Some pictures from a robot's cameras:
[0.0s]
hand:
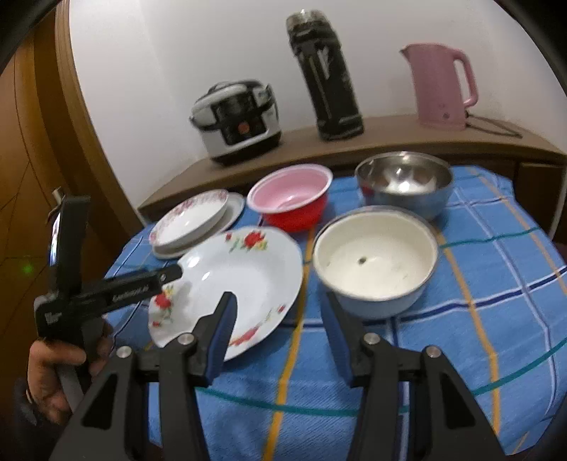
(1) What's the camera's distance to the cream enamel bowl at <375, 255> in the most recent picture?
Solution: 20.8 cm
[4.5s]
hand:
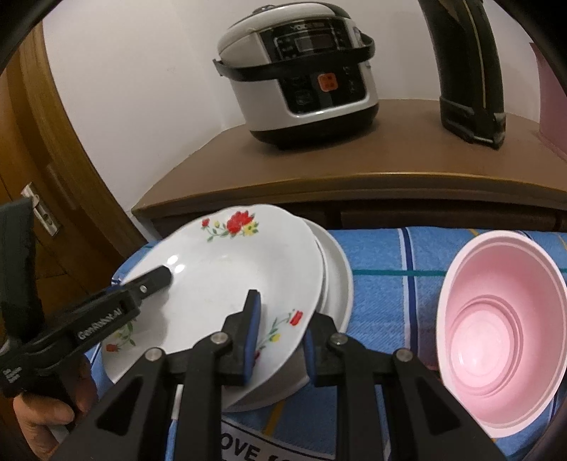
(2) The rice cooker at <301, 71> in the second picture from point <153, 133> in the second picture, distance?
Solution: 37.4 cm
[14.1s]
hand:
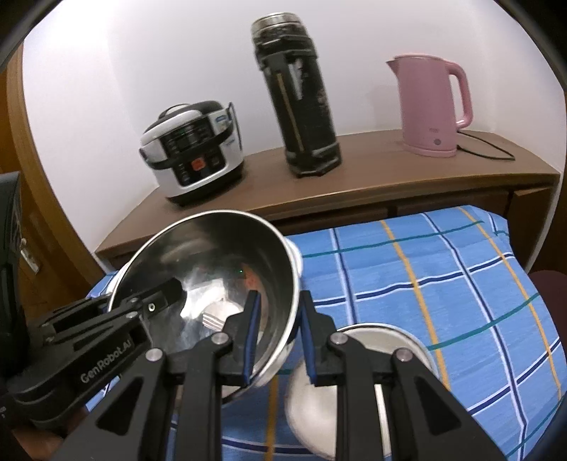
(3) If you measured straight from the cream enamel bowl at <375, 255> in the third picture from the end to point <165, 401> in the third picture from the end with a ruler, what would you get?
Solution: 21.4 cm
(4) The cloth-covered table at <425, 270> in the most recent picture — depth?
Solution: 21.6 cm
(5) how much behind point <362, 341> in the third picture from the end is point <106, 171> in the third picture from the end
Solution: 37.8 cm
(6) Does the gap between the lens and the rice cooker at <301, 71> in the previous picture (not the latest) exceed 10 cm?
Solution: yes
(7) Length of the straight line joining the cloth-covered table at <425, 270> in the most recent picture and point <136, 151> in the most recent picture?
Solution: 91.6 cm
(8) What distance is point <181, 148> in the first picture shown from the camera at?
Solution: 77.3 cm
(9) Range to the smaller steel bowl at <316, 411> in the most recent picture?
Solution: 12.0 cm
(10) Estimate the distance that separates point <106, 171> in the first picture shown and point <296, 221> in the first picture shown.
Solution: 56.7 cm
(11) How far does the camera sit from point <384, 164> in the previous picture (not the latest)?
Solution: 18.8 cm
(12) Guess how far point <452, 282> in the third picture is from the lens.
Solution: 19.1 cm
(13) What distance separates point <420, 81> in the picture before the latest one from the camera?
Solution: 33.2 cm
